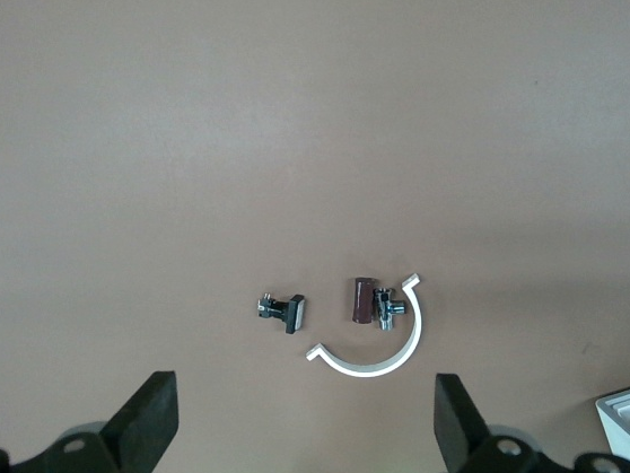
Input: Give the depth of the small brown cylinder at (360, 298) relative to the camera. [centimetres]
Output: Close to 61 cm.
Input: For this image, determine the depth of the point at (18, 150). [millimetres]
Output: 655 mm from the camera.
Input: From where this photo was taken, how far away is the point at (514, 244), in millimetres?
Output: 604 mm or so.
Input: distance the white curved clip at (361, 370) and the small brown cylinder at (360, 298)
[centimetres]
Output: Just about 11 cm.
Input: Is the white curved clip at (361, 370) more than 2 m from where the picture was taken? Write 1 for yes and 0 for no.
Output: 0
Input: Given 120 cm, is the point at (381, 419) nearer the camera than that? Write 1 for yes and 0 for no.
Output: 1
